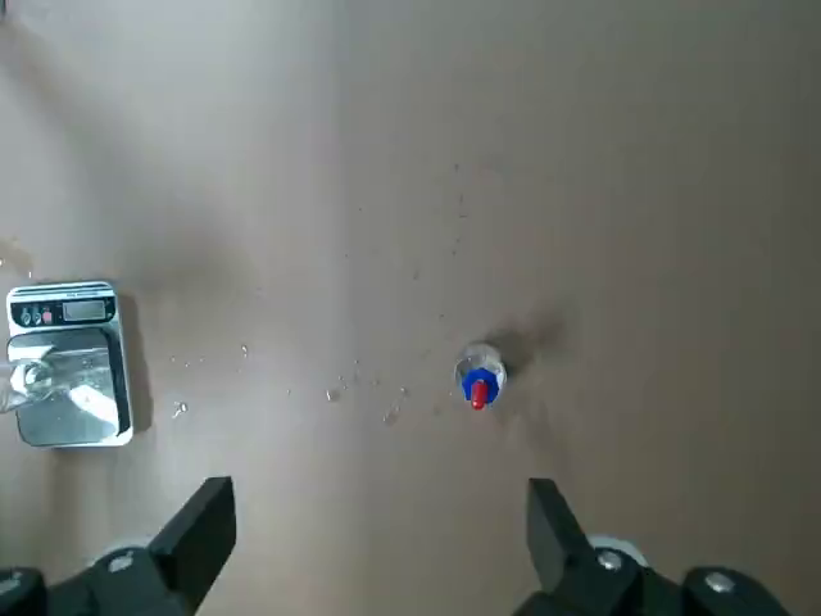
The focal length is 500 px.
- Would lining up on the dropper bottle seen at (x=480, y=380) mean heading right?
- yes
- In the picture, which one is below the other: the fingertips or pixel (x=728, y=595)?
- Pixel (x=728, y=595) appears below the fingertips in the picture.
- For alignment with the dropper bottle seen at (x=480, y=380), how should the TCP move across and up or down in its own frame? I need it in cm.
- The alignment correction needed for the dropper bottle seen at (x=480, y=380) in the tool frame is 7.2 cm to the right and 4.9 cm down.
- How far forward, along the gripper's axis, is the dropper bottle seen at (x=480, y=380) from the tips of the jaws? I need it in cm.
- Depth-wise, along the approach, the dropper bottle seen at (x=480, y=380) lies in front of the fingers by 31.5 cm.
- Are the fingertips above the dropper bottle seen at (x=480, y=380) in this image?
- No.
